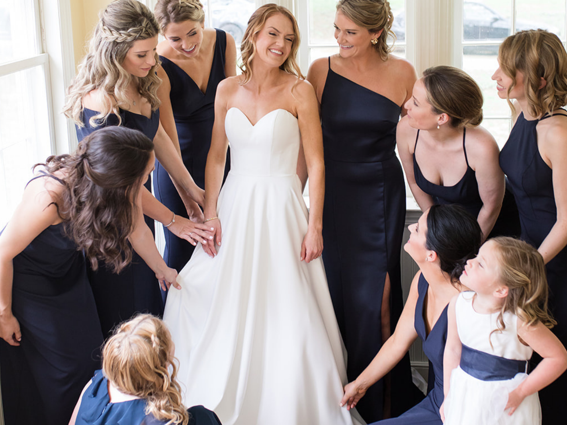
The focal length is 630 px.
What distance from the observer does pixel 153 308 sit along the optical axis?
271 cm

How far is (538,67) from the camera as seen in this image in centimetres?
217

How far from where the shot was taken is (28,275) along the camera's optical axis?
2.12 meters

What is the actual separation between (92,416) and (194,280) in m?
0.86

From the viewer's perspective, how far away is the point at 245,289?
2.52m

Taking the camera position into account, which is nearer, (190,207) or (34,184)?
(34,184)

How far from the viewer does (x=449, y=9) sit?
3138 millimetres

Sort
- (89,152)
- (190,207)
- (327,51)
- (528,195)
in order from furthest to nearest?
(327,51), (190,207), (528,195), (89,152)

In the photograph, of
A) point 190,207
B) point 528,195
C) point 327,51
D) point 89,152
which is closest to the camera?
point 89,152

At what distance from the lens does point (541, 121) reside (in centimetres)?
223

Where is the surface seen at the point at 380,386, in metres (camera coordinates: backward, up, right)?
(-2.74, -0.76, 0.42)

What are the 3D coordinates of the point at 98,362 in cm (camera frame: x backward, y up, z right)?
(-233, -56, -69)

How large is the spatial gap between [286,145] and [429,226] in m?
0.71

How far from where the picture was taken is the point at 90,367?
2291 millimetres

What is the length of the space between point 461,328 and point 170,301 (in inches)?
46.1

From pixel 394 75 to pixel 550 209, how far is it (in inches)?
34.0

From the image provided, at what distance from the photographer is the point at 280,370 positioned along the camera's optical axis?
2.46 metres

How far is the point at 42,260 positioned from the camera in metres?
2.11

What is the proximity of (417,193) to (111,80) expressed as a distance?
1.35 metres

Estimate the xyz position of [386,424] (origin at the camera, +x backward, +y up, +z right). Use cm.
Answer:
(-216, -73, 35)

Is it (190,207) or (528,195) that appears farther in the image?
(190,207)

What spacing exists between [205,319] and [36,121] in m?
1.39

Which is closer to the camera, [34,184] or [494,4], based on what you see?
[34,184]
